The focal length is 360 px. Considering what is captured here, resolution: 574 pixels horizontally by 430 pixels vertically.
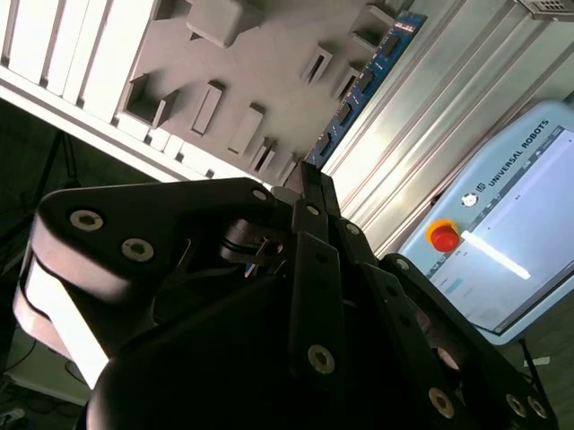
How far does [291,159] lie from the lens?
0.396 meters

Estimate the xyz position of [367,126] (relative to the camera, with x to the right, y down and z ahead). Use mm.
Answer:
(88, -94, 385)

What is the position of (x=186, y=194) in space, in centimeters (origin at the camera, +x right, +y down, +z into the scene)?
(-2.7, -0.5, 9.5)

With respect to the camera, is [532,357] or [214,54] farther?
[532,357]

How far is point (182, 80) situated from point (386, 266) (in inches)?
12.50

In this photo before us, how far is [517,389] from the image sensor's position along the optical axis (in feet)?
0.289

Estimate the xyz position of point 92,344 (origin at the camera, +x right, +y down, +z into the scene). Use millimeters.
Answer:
(-36, 24, 65)

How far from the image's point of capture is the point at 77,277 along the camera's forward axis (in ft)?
0.227

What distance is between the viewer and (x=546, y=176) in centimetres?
37.6

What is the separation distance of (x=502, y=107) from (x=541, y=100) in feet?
0.125

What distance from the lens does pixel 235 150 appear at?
0.390 meters

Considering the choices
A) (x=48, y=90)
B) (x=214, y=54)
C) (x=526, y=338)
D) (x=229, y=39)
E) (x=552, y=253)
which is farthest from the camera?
(x=526, y=338)

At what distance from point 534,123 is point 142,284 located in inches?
15.63

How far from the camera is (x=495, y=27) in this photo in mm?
332

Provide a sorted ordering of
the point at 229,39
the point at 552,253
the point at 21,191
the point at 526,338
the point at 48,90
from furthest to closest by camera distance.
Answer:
the point at 526,338 → the point at 21,191 → the point at 552,253 → the point at 48,90 → the point at 229,39

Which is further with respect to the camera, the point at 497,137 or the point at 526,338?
the point at 526,338

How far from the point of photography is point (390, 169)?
0.410m

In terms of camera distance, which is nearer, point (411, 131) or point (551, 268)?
point (411, 131)

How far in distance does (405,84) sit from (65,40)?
0.346 m

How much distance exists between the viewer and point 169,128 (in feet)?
1.278

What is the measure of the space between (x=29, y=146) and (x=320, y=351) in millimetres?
1521

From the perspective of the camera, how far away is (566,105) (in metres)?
0.334
